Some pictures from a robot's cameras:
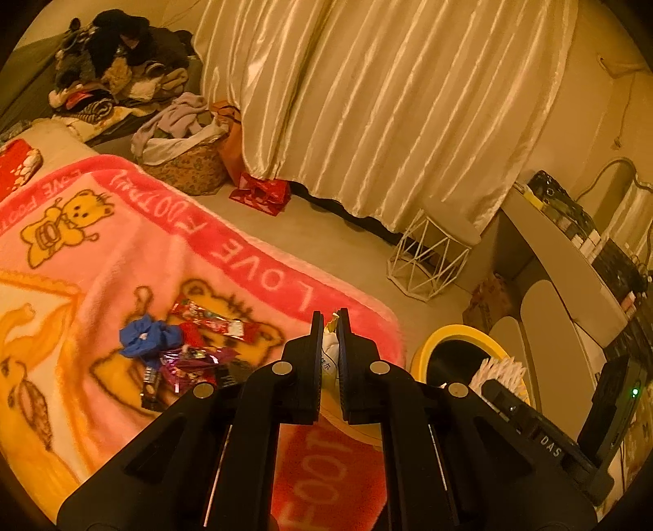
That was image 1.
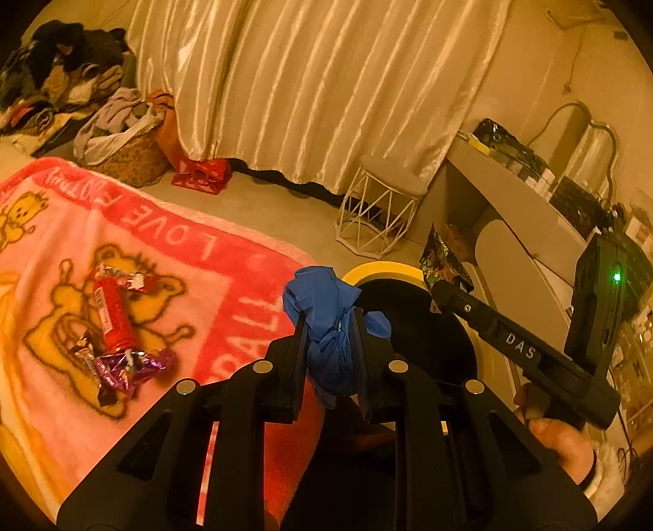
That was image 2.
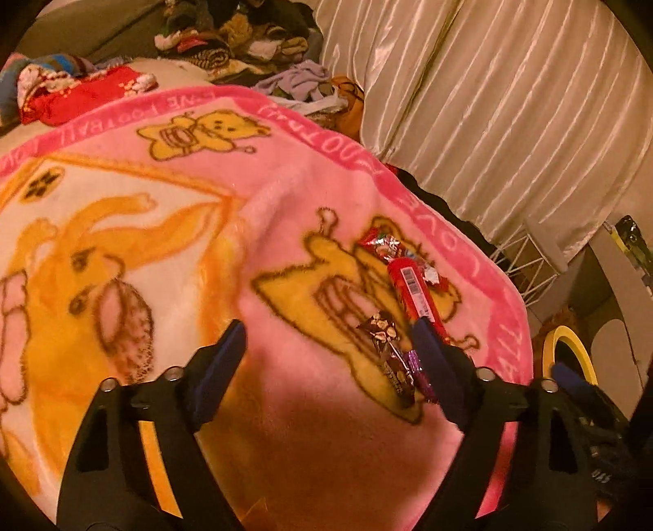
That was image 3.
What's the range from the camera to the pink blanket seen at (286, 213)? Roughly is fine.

247 mm

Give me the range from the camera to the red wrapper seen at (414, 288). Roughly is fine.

211 mm

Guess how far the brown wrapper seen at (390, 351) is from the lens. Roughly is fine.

188 mm

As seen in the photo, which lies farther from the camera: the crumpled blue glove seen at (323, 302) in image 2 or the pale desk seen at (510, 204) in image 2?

The pale desk

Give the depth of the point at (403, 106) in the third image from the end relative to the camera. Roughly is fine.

1028 mm

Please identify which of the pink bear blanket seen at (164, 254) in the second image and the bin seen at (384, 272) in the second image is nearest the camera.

The pink bear blanket

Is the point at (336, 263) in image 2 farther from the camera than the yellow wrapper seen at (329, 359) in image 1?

Yes

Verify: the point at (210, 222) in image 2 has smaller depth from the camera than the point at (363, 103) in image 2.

Yes

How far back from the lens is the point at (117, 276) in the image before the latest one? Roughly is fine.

220 mm

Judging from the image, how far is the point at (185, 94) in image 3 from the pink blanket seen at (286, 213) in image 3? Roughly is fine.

458 mm

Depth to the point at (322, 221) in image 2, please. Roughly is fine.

1396 mm

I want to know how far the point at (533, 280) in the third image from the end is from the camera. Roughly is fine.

1070 mm

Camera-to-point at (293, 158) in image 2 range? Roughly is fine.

1303 mm

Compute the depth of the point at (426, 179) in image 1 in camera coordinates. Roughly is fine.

1222 mm

